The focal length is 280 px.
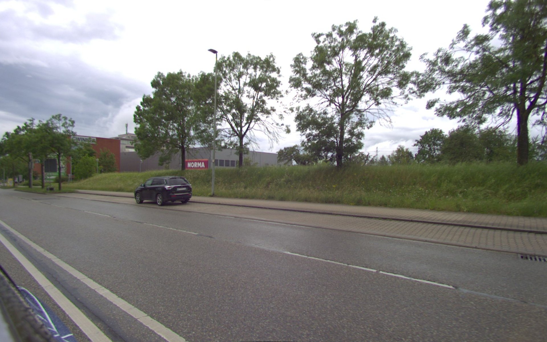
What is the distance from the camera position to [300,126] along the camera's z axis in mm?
19531

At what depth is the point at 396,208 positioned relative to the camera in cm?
1247

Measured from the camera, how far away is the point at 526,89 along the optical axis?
46.0 feet

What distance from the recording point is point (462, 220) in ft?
30.0

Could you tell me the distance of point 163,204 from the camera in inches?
639

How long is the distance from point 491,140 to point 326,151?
7827cm

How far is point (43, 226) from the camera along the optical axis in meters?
8.90

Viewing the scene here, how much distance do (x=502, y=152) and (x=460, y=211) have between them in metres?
78.3

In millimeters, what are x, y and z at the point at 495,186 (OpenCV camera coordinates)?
(10296, 711, 12911)

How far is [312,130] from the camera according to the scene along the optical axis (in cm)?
1898

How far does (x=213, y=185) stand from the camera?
996 inches

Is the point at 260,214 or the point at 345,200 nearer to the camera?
the point at 260,214

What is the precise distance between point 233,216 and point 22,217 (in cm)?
832

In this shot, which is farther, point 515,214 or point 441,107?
point 441,107

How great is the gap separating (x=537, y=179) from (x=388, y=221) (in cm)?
787

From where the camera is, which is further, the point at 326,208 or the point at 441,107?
the point at 441,107

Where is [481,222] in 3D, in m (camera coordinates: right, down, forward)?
(6.58, 1.58, 8.81)

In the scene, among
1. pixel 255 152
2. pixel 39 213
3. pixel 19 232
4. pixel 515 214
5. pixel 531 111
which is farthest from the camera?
pixel 255 152

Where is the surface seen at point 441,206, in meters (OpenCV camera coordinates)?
(7.07, 1.45, 11.70)

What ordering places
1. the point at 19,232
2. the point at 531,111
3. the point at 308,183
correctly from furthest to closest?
the point at 308,183 > the point at 531,111 > the point at 19,232

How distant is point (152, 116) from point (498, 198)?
1114 inches

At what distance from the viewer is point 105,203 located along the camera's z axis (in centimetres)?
1935

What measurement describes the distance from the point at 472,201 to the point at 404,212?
2.67 m
